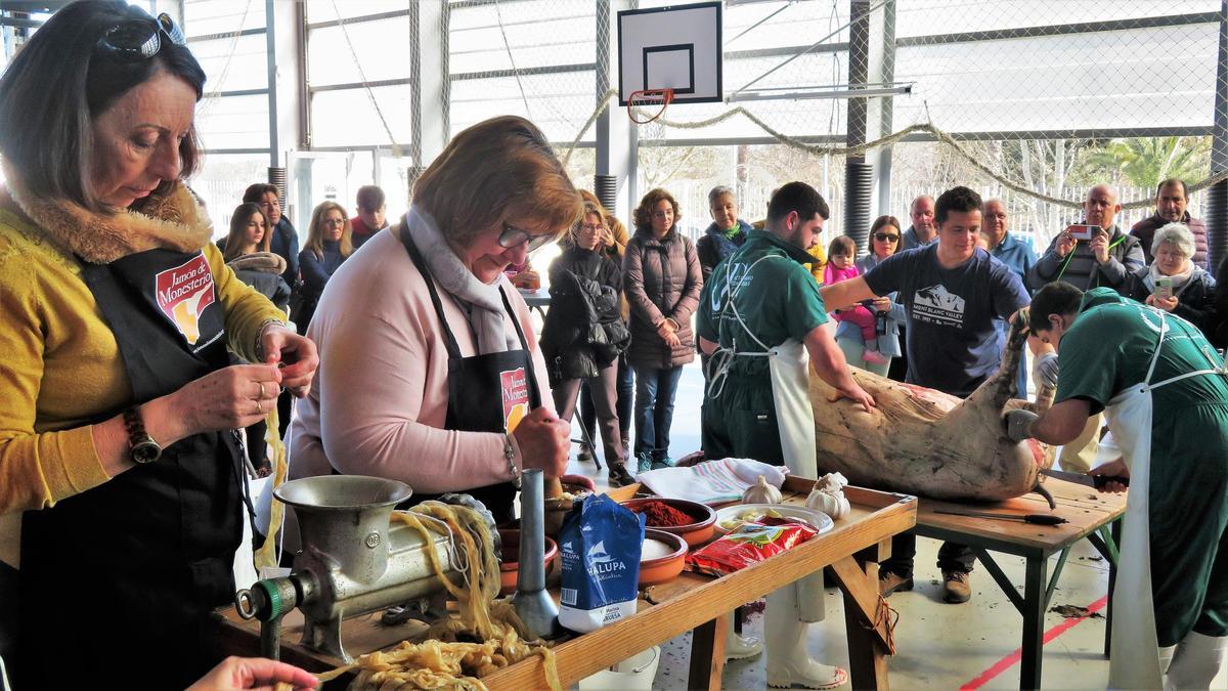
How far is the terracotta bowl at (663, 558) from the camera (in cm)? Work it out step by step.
Edges: (657, 529), (657, 585)
Physical span ≈ 9.7 cm
Span in the image = 585 − 529 = 56 px
Focal length ≈ 1040 px
Distance = focal length × physical span / span in the image = 1040 × 9.7 / 56 = 180.1 cm
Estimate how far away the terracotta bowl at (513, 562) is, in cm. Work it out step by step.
Edges: (511, 528), (511, 594)
Physical span ≈ 10.7 cm
Span in the image = 594 − 528 = 66 px
Distance = focal length × physical span / span in the image = 1040 × 10.7 / 66 = 168.6 cm
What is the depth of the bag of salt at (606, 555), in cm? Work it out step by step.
Edges: (603, 493), (587, 633)
Physical span ≈ 21.1 cm
Span in the image = √((603 − 587)² + (633 − 493)²) = 141 px
Distance = focal length × physical span / span in the image = 1040 × 21.1 / 141 = 155.6 cm
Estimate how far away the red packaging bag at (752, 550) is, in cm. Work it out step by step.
Edges: (688, 570), (804, 523)
Physical span ≈ 24.1 cm
Span in the image = √((804 − 688)² + (570 − 523)²) = 125 px
Distance = focal length × physical span / span in the image = 1040 × 24.1 / 125 = 200.5 cm
